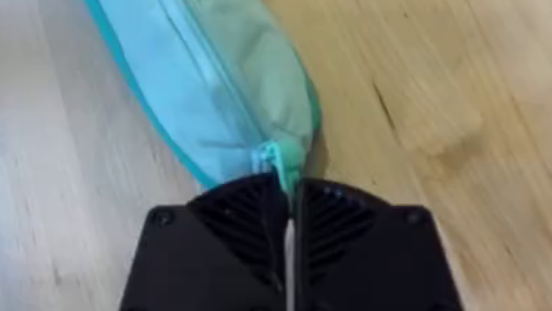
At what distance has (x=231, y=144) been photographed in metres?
0.23

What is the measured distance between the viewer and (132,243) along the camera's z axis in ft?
0.96

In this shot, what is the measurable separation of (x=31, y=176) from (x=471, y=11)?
0.28m

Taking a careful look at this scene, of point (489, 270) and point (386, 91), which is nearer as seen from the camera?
point (489, 270)

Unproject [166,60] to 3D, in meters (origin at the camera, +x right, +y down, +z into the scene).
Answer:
(-0.050, -0.044, 0.233)

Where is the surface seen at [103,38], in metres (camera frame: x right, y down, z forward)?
(-0.106, -0.073, 0.311)

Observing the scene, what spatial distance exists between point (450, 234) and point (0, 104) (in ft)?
0.94

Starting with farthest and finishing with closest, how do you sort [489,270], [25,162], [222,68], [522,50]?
[25,162] > [522,50] > [489,270] > [222,68]

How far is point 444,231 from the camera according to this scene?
0.876 feet

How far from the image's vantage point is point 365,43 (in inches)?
11.70

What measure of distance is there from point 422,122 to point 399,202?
0.05 m

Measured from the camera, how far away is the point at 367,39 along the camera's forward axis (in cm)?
29.8

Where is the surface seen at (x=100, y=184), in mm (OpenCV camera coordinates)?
(-105, 17, 305)

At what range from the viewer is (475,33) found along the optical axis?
0.944 feet

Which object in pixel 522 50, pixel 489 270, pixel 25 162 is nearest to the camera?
pixel 489 270

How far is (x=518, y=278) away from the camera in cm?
25.6

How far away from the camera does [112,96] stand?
31.7cm

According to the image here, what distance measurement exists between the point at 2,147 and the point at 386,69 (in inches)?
9.55

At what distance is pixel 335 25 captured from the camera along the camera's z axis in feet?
0.99

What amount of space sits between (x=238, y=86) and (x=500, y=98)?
0.15m

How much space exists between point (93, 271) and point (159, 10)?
15.6 cm

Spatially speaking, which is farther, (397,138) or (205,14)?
(397,138)

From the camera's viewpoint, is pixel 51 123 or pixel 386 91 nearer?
pixel 386 91
